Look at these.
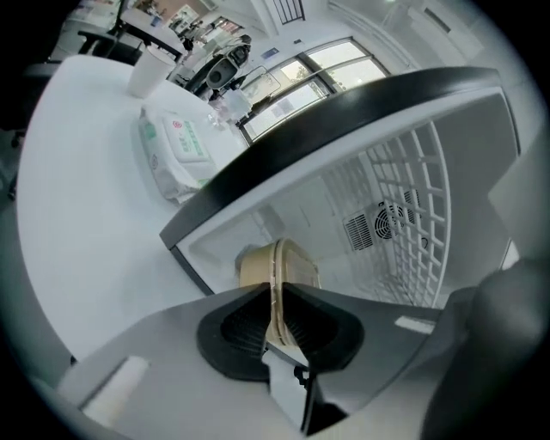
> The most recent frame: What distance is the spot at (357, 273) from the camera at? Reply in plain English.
Maybe 12.1 inches.
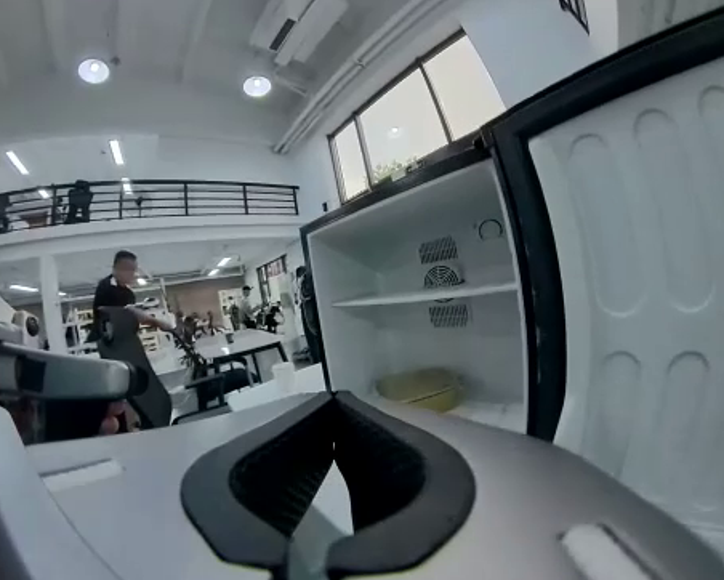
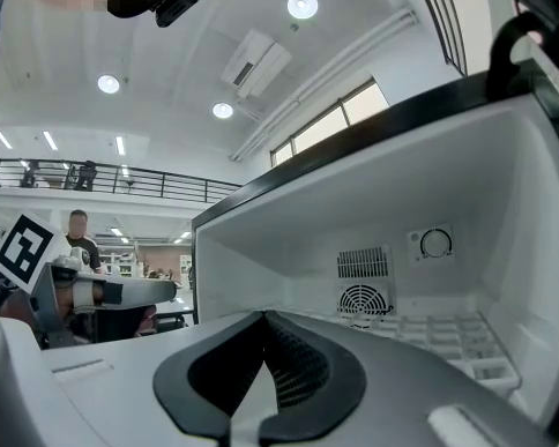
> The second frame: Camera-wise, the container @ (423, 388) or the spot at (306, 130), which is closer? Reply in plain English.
It's the container @ (423, 388).
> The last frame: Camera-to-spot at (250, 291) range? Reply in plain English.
It's 12.5 inches away.
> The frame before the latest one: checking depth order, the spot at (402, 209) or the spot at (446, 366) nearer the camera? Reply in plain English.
The spot at (402, 209) is nearer.
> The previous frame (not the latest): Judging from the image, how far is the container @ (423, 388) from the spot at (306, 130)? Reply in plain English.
Roughly 224.8 inches in a straight line.
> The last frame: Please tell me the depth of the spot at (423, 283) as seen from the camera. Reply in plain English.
Roughly 8.3 inches.
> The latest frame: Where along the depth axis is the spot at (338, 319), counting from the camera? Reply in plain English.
11.2 inches, roughly.
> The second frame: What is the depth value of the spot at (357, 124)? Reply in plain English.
It's about 164.9 inches away.
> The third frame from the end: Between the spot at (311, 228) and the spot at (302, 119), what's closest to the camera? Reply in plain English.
Should be the spot at (302, 119).
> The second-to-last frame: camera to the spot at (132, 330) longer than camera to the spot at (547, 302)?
yes
